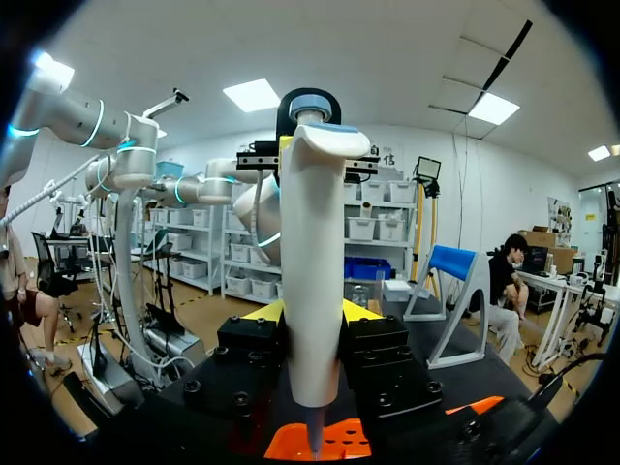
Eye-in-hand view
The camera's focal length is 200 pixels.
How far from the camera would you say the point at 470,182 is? 2.32 meters
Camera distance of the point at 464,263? 0.37 meters
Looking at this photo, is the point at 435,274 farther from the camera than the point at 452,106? yes
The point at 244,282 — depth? 2.40 meters
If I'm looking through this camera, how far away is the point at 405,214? 2.40 meters
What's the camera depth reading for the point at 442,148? 2.42 meters
